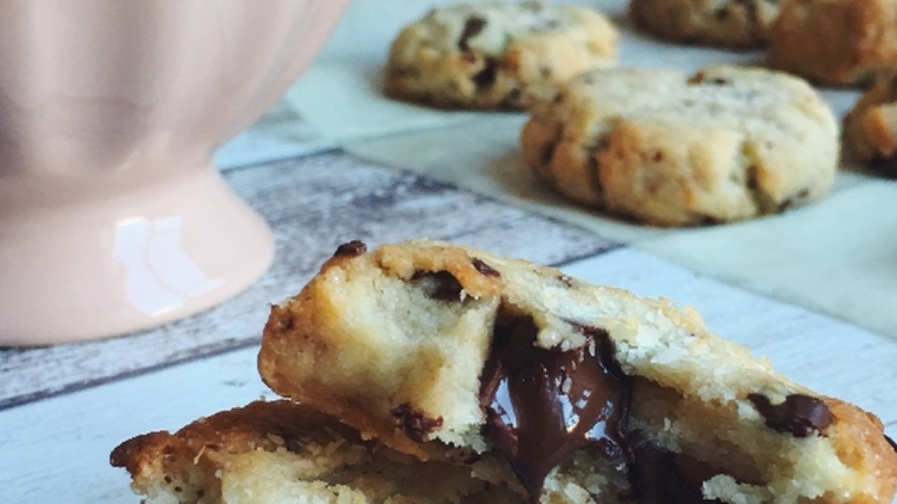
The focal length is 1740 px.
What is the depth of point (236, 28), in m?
0.228
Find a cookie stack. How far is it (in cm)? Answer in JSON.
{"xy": [417, 500], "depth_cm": 17.9}
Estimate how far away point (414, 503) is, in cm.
17.9
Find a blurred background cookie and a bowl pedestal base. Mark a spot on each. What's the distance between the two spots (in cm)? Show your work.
Blurred background cookie: pixel (684, 143), depth ≈ 29.4 cm
Bowl pedestal base: pixel (61, 263), depth ≈ 24.2 cm
Gap across the image ≈ 9.7 cm
Depth gap = 29.4 − 24.2 = 5.2 cm
Total distance = √(gap across the image² + depth gap²) = √(9.7² + 5.2²) = 11.0 cm
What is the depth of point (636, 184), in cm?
29.8
